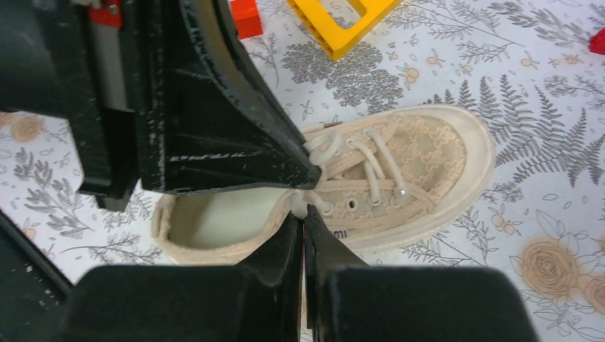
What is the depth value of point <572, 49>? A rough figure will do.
29 cm.
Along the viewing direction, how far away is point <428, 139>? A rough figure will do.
22 cm.
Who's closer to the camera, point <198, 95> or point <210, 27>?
Point <210, 27>.
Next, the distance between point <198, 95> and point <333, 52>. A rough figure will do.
20 cm.
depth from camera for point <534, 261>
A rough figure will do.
23 cm.
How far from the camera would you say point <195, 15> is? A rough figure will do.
9 cm.
